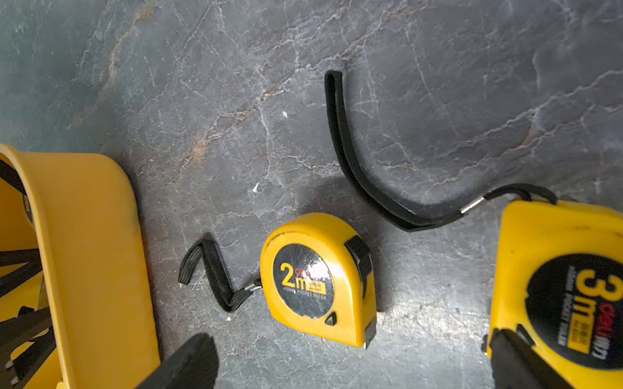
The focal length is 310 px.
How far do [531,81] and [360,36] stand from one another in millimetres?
77

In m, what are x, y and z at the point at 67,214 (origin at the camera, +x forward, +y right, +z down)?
(0.223, -0.155, 0.012)

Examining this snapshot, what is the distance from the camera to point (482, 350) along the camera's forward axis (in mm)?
128

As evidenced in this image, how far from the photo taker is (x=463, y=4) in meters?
0.117

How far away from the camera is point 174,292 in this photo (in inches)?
10.40

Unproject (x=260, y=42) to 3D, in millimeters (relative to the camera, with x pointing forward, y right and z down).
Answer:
(179, -28, -81)

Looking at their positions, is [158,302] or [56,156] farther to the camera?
[158,302]

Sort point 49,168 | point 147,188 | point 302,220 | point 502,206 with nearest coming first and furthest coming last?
point 502,206 < point 302,220 < point 49,168 < point 147,188

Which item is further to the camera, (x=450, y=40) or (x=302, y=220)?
(x=302, y=220)

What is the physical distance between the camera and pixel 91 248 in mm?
236

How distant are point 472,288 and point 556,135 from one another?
0.069m

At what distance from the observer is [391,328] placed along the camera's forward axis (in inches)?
6.31

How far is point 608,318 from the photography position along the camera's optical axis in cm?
8.6

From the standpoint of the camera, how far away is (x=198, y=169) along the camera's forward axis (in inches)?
8.89

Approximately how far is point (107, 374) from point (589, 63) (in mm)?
324

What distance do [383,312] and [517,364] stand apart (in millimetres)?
87

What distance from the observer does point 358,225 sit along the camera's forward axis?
0.530ft

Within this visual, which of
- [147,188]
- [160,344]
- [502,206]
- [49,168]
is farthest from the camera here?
[160,344]

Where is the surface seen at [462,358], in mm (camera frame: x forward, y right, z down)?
(141, 72, 72)

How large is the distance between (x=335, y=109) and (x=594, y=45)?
10.5 cm

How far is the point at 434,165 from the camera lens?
0.441 ft

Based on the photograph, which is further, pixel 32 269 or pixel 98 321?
pixel 32 269

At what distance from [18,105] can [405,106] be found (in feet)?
1.433
